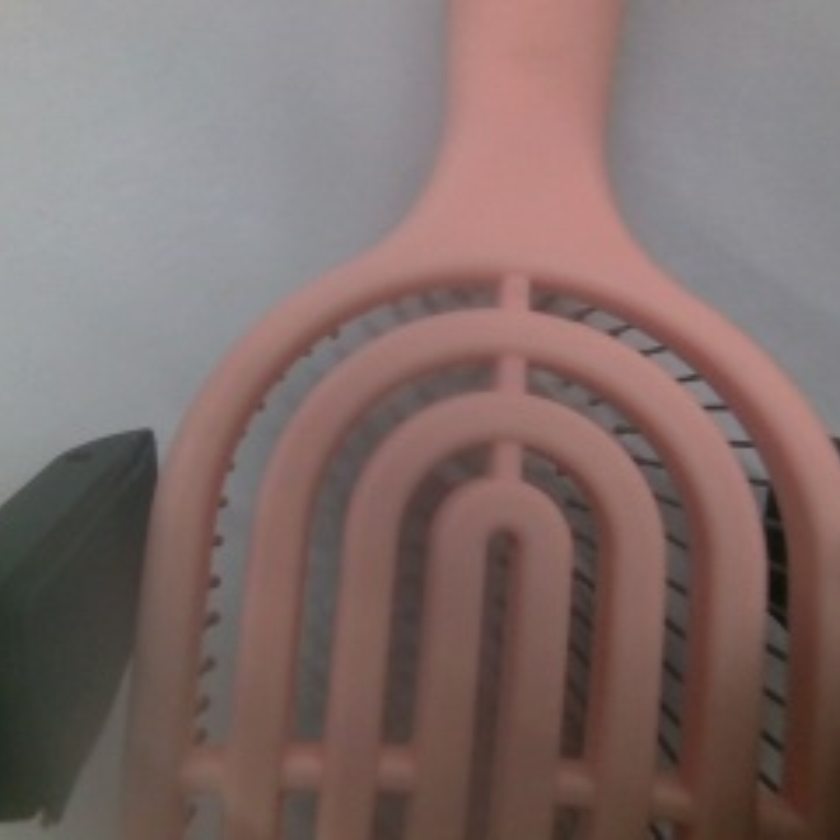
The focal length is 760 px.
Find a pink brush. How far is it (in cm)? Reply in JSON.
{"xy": [621, 750], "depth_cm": 6.6}
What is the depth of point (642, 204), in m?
0.111
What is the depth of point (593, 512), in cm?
7.0
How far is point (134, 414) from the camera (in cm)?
11.8
